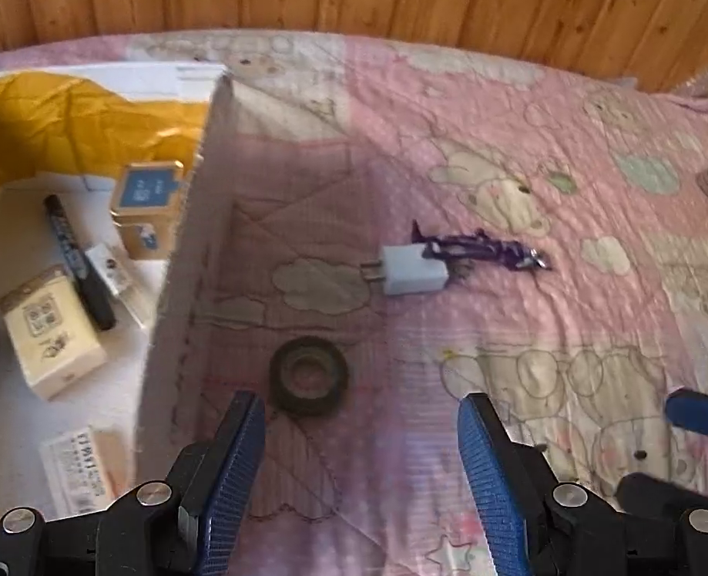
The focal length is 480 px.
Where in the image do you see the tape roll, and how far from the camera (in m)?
[307, 375], 0.283 m

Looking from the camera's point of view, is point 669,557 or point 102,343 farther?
point 102,343

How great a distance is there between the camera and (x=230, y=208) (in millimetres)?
326

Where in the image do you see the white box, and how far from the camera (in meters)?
(180,262), 0.189 meters

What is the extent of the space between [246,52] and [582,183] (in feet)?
1.253

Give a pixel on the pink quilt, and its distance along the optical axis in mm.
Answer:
(595, 308), 347 mm

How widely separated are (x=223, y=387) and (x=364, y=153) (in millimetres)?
229

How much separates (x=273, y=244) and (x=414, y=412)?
0.499 feet

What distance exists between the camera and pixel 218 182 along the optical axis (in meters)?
0.259

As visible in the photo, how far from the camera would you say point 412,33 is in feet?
1.727

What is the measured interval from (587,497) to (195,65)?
28.3cm

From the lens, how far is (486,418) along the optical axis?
0.102 m

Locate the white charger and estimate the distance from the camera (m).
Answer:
[412,268], 0.319 m

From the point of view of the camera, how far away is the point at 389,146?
0.410m

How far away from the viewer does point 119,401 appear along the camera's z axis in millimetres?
257

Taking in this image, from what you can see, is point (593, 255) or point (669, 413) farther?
point (593, 255)

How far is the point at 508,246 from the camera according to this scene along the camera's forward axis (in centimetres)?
33.8

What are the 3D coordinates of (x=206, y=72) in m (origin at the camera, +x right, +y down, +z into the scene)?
(-0.087, -0.127, 0.252)

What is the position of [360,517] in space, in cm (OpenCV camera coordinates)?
(0.3, 12.7, 24.2)

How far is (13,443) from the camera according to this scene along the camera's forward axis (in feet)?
0.743
